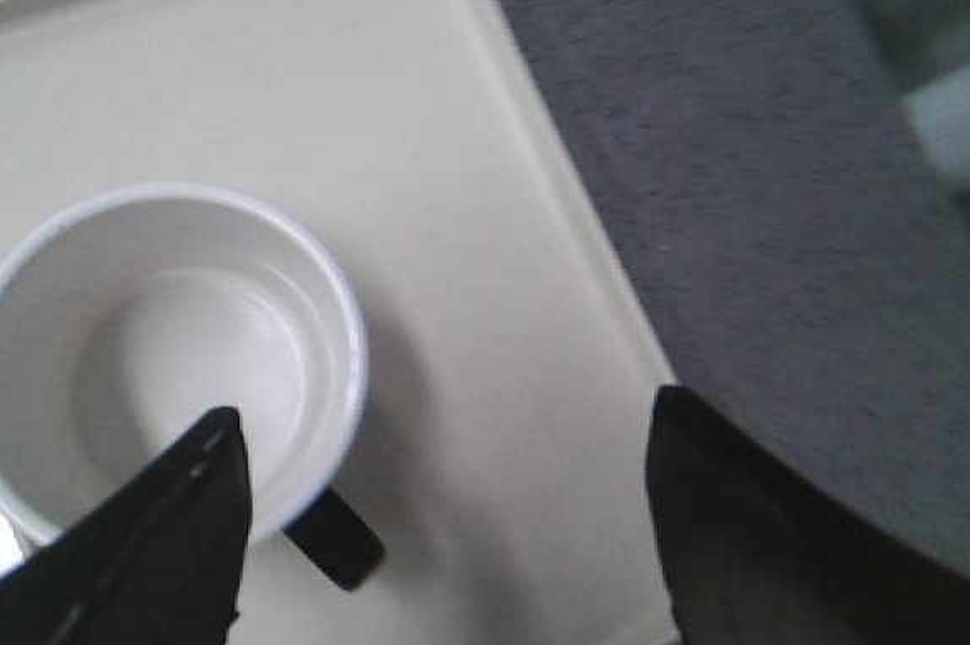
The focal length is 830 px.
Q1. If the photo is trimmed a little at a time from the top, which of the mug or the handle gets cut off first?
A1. the mug

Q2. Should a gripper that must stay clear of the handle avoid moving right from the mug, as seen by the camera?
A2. yes

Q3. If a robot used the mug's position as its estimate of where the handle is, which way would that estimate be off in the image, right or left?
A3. left

